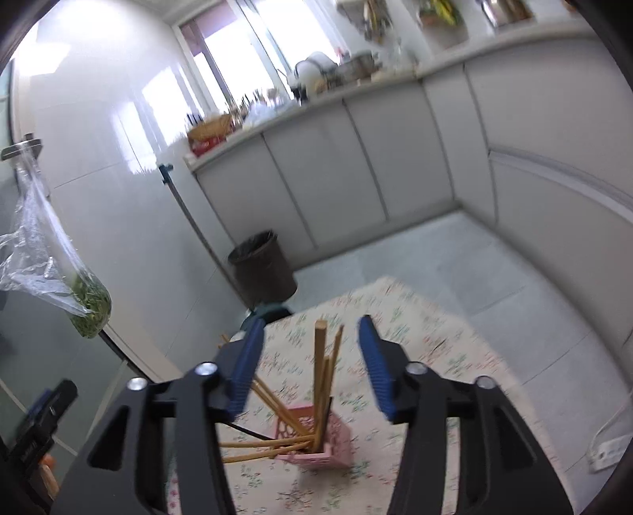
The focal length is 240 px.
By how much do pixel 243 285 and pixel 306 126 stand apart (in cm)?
79.6

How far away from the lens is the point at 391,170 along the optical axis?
108.0 centimetres

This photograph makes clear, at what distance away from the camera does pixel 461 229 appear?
1.022 metres

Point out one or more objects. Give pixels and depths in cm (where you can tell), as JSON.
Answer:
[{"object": "power strip", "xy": [609, 450]}, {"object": "pink holder", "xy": [323, 440], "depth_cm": 22.5}]

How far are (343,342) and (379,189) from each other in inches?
35.18

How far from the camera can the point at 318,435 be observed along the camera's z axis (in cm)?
23.1

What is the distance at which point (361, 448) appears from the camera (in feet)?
0.877

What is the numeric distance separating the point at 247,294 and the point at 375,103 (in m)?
1.098

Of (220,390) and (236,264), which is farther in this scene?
(236,264)

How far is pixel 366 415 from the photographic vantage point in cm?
31.3

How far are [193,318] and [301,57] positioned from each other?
1808mm

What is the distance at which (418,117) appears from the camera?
93.2 cm

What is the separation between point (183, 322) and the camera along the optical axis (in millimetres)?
735

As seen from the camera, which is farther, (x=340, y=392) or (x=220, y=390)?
(x=340, y=392)

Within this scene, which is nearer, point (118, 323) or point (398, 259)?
point (118, 323)

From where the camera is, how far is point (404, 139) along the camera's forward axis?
0.997m

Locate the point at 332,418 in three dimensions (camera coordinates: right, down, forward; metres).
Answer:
(0.025, 0.193, 0.257)

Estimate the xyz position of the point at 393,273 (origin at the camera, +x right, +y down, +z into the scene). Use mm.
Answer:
(347, 48, 999)
